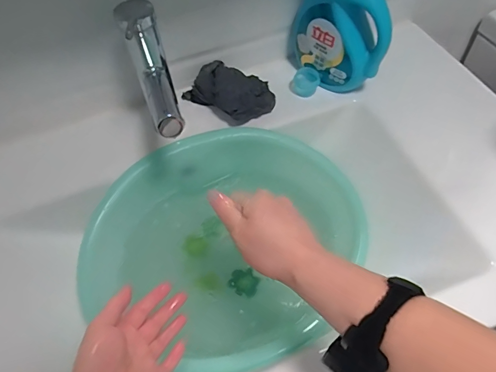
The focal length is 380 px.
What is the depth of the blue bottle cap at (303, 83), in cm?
63.6
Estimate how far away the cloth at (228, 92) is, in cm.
60.8
